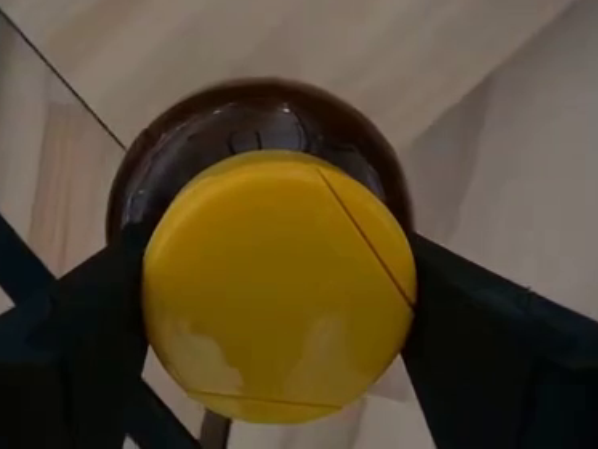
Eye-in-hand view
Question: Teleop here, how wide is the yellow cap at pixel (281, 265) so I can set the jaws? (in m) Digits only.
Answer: 0.043

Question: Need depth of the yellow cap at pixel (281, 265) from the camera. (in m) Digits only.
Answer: 0.080

